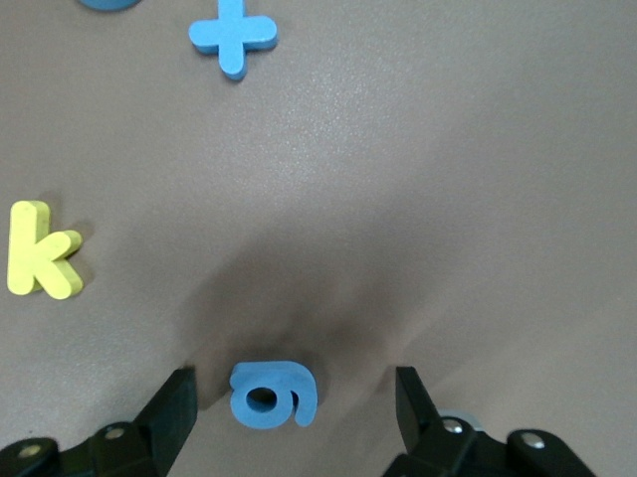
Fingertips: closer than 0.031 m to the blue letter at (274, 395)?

Yes.

